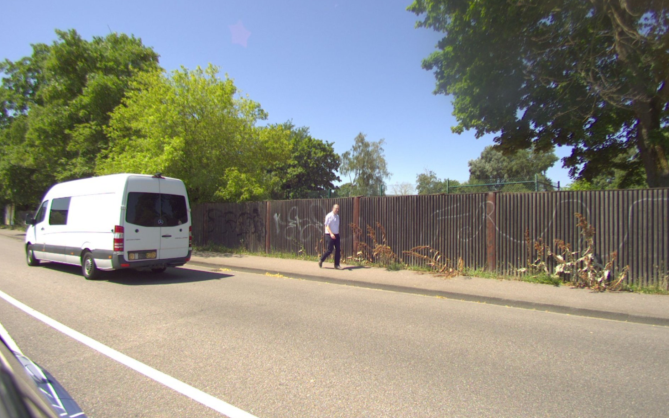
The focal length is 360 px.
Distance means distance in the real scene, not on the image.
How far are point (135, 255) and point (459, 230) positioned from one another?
7.82 meters

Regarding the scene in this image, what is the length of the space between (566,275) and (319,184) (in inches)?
2194

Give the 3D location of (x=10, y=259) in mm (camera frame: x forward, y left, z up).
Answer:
(13222, 12213, -1859)

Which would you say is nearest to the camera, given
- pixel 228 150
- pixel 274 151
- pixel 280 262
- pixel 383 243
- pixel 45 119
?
pixel 383 243

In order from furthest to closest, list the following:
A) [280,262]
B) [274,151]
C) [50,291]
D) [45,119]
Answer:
[45,119], [274,151], [280,262], [50,291]

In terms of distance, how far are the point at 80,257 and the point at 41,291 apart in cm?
182

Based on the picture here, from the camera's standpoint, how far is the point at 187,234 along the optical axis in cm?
840

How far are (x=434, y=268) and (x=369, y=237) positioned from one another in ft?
7.64

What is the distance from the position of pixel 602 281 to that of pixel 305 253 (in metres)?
8.21

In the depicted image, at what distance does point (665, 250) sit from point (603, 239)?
100cm

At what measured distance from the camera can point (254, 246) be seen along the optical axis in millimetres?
14026

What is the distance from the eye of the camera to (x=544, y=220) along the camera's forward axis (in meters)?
8.34

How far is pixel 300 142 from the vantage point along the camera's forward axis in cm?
6743

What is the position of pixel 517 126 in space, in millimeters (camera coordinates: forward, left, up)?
(14979, -7650, 3370)

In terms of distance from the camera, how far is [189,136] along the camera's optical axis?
1483cm

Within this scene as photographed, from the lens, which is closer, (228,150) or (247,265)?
(247,265)

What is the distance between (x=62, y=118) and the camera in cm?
1989

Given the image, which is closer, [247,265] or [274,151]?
[247,265]

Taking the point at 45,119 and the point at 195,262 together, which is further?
the point at 45,119

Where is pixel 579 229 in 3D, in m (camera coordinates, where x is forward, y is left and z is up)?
(8.01, -5.47, -0.46)

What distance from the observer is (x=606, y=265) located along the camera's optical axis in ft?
24.8

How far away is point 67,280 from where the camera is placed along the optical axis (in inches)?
339

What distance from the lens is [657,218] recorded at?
725cm
